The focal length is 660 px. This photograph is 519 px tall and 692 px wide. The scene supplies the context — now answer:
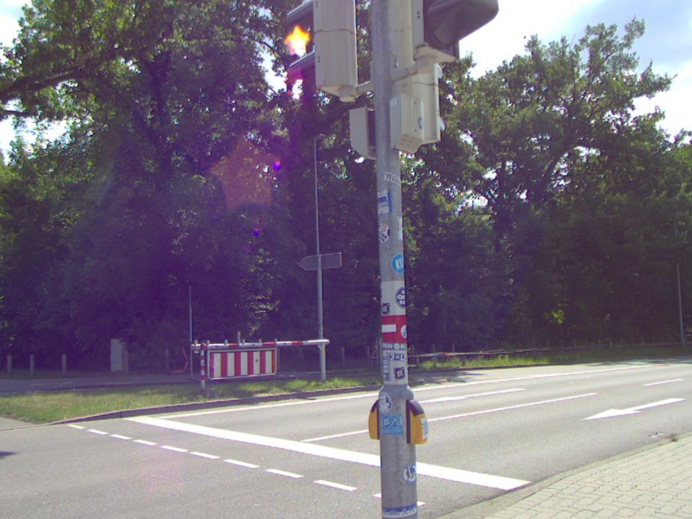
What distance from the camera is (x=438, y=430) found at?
977 centimetres

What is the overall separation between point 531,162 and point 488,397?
41681 millimetres

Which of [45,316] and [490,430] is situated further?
[45,316]

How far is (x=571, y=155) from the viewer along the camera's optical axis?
181 feet

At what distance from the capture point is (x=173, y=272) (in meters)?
28.2

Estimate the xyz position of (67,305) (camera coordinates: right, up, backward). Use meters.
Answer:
(-12.32, -1.94, -27.69)

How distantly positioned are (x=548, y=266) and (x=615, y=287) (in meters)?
9.30

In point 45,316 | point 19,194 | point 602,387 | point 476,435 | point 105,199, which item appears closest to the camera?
point 476,435

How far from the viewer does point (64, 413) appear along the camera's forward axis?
10593 mm

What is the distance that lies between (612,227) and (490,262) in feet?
27.4

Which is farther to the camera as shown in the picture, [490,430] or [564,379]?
[564,379]

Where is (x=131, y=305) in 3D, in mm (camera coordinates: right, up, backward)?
(-9851, -2019, -29135)

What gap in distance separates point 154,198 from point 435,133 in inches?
873

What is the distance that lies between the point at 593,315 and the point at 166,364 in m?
38.5

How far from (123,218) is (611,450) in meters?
20.0

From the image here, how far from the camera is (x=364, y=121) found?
3.18 metres

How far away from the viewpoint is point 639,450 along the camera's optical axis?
7781mm

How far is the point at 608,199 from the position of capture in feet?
180

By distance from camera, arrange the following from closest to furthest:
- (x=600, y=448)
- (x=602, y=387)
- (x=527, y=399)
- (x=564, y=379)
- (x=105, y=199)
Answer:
(x=600, y=448)
(x=527, y=399)
(x=602, y=387)
(x=564, y=379)
(x=105, y=199)

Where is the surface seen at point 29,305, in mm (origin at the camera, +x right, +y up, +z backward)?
(-16392, -2244, -32074)

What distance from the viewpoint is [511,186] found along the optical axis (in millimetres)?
61272

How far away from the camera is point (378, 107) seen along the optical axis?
3109 mm
